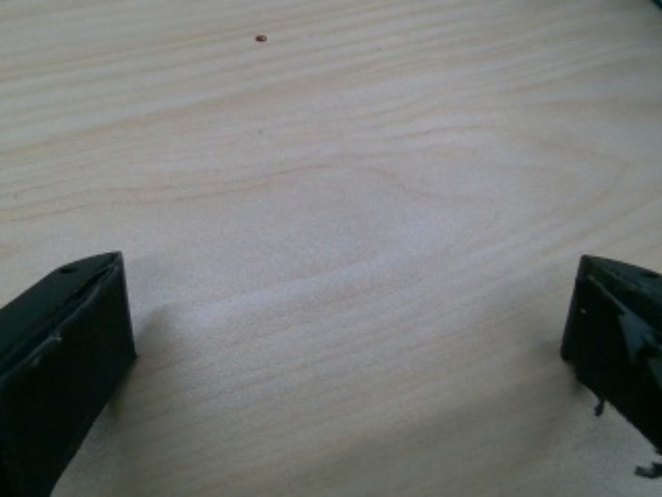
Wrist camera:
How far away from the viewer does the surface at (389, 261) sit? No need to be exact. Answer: 0.14 meters
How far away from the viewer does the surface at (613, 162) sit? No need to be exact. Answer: 0.16 meters
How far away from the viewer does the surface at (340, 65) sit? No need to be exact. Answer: 0.17 meters
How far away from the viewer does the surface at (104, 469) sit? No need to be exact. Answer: 0.09 meters
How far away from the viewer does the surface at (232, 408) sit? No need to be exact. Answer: 0.12 meters
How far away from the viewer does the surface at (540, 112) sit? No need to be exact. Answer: 0.17 meters
